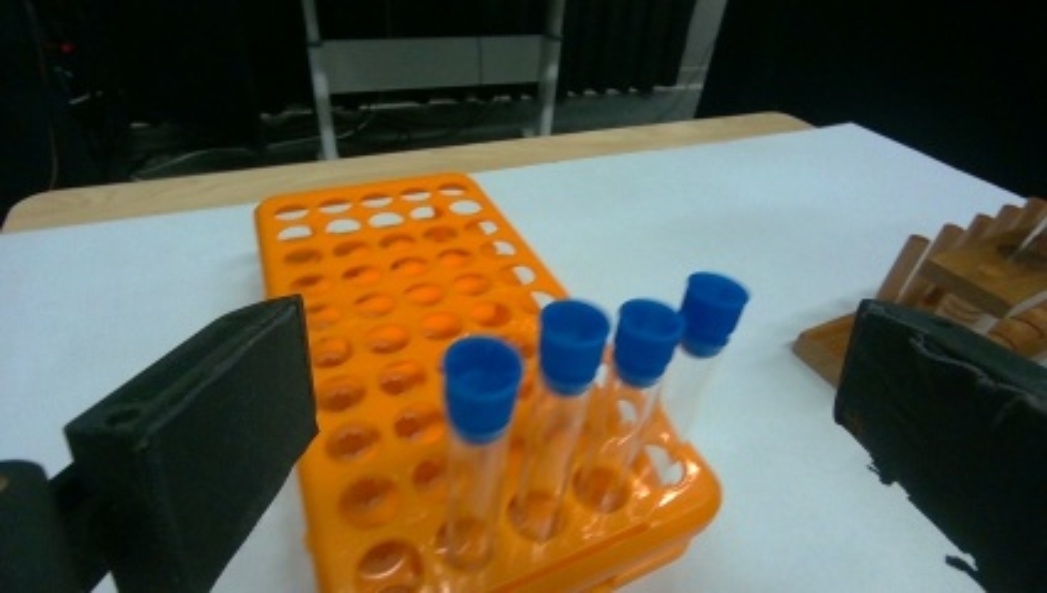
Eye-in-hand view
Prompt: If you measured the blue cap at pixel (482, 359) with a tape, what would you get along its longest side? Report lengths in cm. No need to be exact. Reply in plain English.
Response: I'd put the blue cap at pixel (482, 359) at 2 cm.

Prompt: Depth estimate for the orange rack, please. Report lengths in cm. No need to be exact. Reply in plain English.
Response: Approximately 26 cm.

